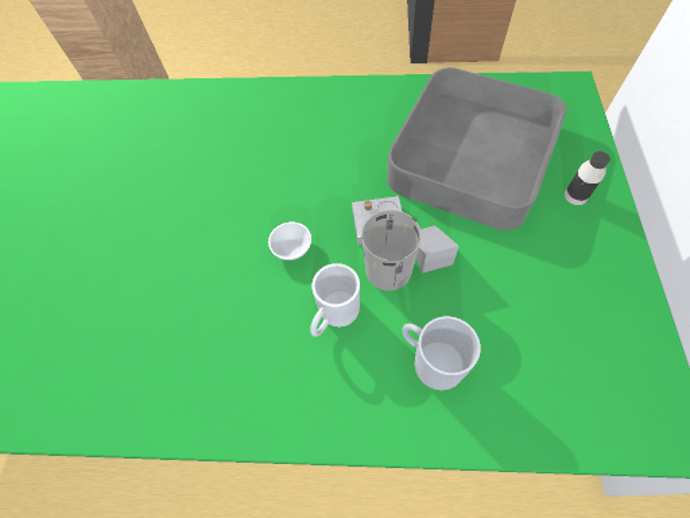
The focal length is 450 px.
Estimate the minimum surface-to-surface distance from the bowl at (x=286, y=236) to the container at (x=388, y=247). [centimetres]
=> 10.8
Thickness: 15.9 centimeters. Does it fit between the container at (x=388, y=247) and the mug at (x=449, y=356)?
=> no
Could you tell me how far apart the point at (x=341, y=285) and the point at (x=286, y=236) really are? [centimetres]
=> 16.2
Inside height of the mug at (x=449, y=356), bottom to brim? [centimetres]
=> 10.5
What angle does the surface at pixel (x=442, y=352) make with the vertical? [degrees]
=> 89
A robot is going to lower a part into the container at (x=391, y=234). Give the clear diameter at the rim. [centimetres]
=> 9.4
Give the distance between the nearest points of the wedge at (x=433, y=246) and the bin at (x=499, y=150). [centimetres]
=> 4.1
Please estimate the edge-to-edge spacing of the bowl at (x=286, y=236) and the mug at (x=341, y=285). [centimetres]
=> 8.0
